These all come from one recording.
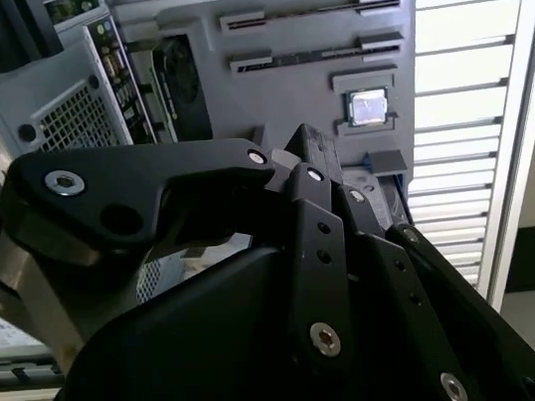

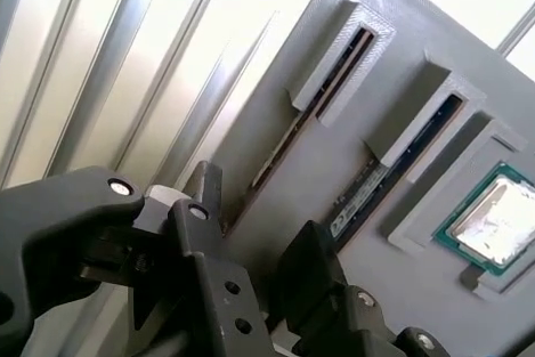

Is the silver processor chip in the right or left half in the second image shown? right
